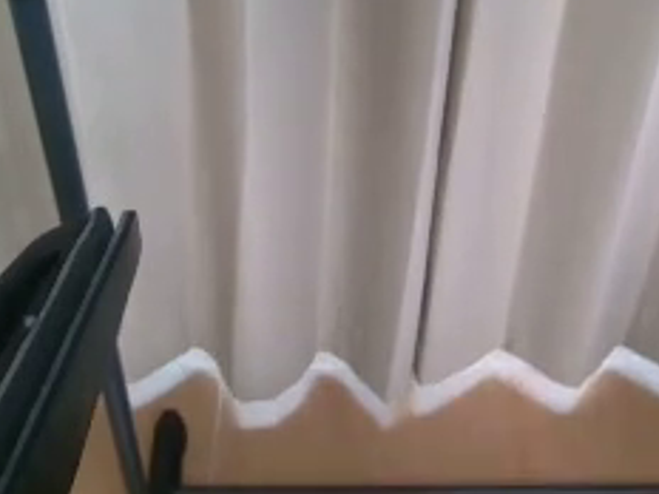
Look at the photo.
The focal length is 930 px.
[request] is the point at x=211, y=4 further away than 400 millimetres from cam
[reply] yes
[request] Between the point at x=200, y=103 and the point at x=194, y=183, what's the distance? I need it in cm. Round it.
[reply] About 11 centimetres.
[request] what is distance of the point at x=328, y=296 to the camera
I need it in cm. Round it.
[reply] Roughly 119 centimetres from the viewpoint.
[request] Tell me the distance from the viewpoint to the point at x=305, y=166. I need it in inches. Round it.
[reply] 40 inches, roughly.
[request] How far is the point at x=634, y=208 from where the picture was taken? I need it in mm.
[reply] Looks like 1038 millimetres.
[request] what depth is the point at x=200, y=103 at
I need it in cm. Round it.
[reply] It's roughly 96 centimetres from the lens.
